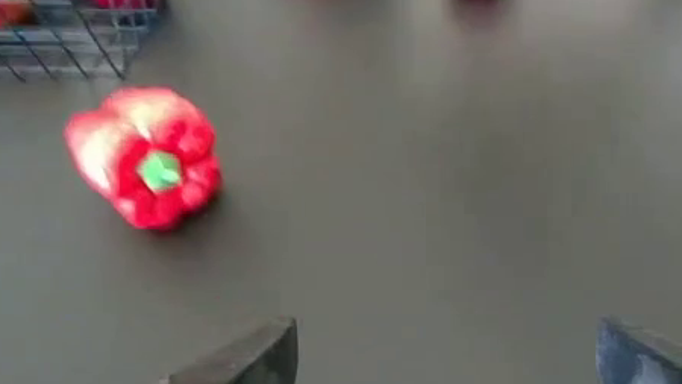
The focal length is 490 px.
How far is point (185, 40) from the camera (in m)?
0.408
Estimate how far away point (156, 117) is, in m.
0.244
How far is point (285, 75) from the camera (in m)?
0.379
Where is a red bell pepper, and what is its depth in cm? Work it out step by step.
Position in the image: (140, 141)
Edge pixels: (110, 95), (188, 213)
Apparent span = √((188 - 110)² + (213 - 95)²) = 141 px
True span ≈ 7.2 cm
Depth = focal length × true span / apparent span = 490 × 7.2 / 141 = 25.0 cm
